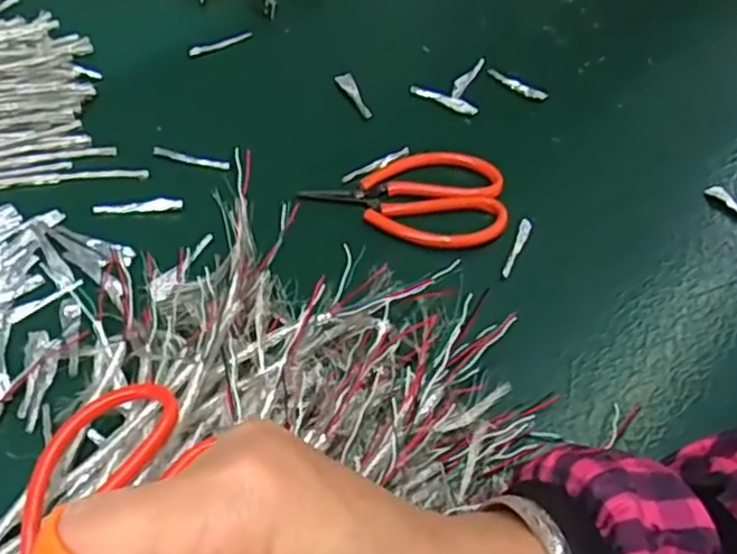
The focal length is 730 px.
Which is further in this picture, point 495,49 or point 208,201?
point 495,49

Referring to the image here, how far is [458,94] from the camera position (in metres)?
0.48

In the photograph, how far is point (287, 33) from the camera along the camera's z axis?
0.52 metres

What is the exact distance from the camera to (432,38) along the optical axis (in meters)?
0.53

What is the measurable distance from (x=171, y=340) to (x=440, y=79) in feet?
0.85

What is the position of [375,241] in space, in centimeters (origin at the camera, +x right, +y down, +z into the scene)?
(0.4, -1.9, 40.3)

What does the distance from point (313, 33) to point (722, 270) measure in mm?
313

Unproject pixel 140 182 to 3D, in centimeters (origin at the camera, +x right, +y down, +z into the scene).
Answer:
(-12.9, -5.4, 41.4)

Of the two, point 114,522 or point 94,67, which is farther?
point 94,67

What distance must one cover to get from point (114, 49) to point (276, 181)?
15.8cm

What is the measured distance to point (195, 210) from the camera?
0.40 metres

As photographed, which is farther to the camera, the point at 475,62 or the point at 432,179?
the point at 475,62

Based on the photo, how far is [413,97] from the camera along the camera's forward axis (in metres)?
0.48

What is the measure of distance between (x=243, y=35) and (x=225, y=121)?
0.09 m

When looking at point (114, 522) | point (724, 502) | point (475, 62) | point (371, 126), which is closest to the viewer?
point (114, 522)

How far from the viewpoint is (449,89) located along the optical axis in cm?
48.5

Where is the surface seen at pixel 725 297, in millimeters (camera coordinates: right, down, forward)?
(186, 11, 382)

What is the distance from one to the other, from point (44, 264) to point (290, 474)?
24.9cm

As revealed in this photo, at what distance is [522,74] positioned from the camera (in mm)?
502

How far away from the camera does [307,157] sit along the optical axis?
0.44m

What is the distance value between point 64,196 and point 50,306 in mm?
77

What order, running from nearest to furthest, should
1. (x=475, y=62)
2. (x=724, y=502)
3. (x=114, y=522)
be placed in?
(x=114, y=522), (x=724, y=502), (x=475, y=62)

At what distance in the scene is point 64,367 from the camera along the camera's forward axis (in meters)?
0.34
